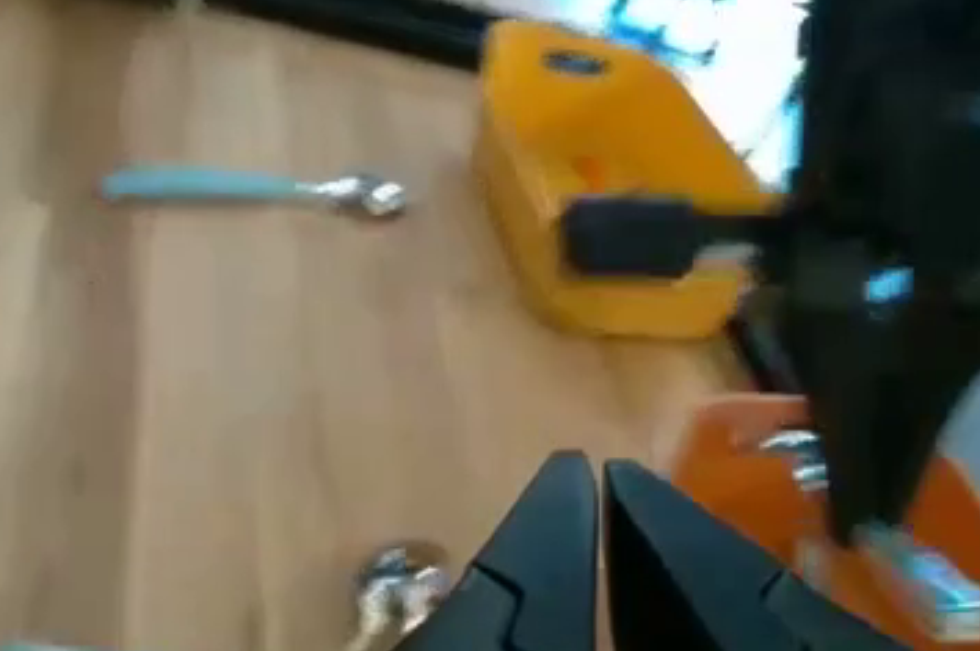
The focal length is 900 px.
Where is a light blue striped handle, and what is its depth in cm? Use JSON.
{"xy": [139, 183], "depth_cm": 42.5}
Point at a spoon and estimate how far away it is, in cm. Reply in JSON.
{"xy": [360, 194], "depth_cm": 48.9}
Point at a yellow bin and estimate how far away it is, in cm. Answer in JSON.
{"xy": [592, 119], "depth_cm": 60.4}
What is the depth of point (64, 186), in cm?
40.8
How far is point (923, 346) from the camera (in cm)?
23.6
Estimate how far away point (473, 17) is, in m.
0.675
